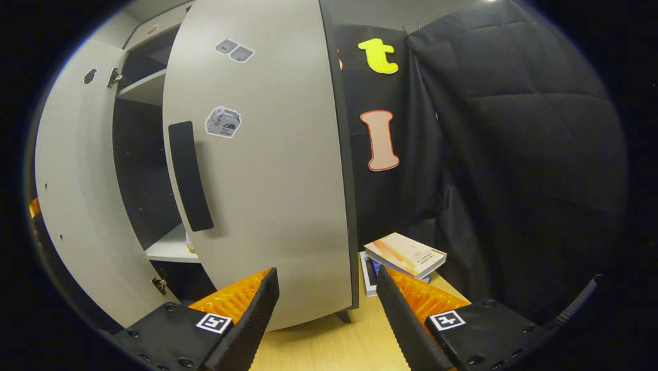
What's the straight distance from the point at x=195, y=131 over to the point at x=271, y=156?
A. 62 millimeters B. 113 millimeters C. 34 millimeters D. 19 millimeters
B. 113 millimeters
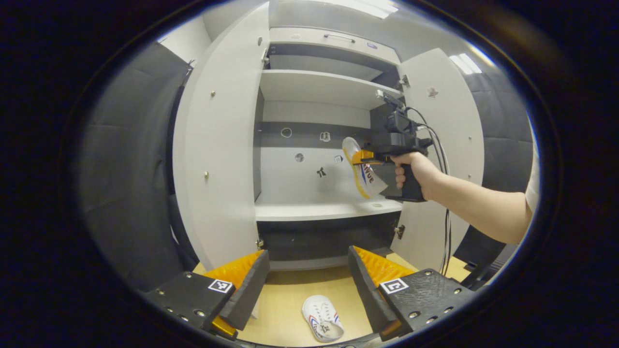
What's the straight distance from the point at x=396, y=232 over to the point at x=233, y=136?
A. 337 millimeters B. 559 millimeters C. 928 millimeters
B. 559 millimeters
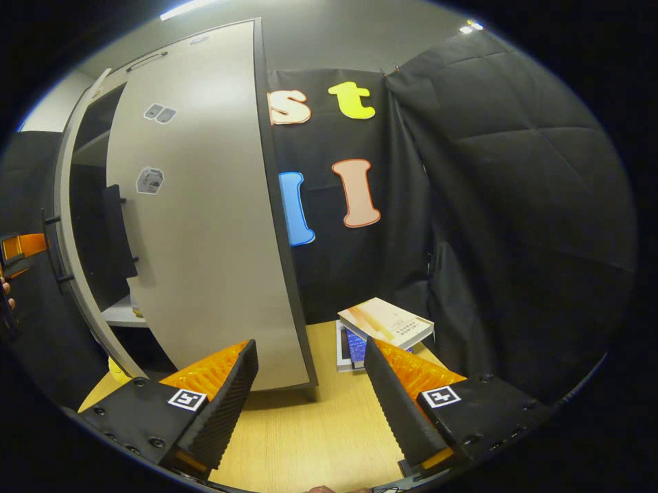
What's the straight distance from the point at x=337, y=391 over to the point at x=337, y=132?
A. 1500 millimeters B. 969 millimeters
B. 969 millimeters
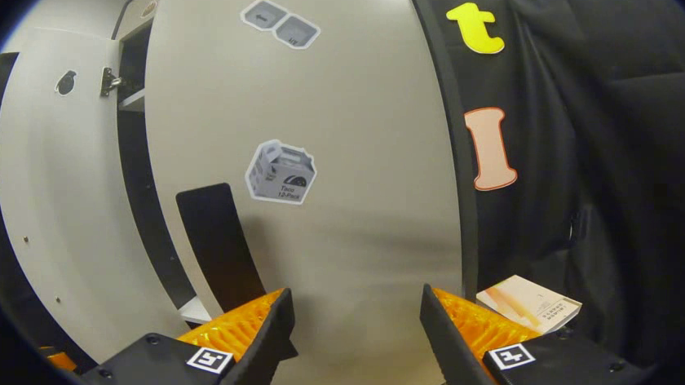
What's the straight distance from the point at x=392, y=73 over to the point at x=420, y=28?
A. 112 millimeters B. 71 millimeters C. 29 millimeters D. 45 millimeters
B. 71 millimeters
